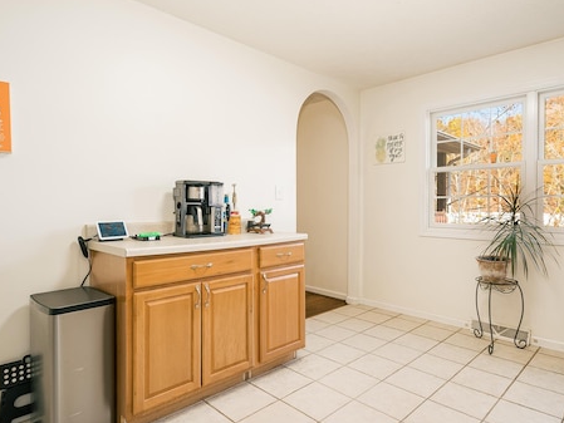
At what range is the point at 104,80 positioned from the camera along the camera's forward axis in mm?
2402

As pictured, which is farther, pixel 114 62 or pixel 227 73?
pixel 227 73

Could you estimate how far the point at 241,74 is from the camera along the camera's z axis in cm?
312

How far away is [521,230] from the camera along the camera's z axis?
289 cm

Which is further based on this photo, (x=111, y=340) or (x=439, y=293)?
(x=439, y=293)

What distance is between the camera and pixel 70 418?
187 cm

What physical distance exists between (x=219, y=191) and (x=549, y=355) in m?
2.95

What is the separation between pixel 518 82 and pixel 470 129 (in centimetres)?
59

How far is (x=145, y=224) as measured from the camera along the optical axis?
2.56m

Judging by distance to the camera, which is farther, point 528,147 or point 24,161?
point 528,147

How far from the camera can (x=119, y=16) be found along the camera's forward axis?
2.46 meters

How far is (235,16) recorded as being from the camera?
266cm

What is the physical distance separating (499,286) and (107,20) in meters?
3.55

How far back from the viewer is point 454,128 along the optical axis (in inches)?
139

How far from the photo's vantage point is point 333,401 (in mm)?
2205

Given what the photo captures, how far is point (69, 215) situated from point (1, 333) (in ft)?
2.31

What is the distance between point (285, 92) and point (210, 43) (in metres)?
0.85

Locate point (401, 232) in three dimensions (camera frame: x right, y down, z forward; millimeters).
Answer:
(1350, 239, 3860)

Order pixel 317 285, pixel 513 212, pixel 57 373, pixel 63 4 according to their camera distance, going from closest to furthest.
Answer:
pixel 57 373, pixel 63 4, pixel 513 212, pixel 317 285

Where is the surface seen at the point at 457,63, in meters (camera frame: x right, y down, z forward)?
(1.76, -1.48, 3.33)

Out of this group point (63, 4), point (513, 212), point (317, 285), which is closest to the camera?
point (63, 4)

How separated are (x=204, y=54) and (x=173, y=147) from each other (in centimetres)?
82

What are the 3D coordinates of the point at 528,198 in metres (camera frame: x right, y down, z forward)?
(2.20, -0.11, 2.95)
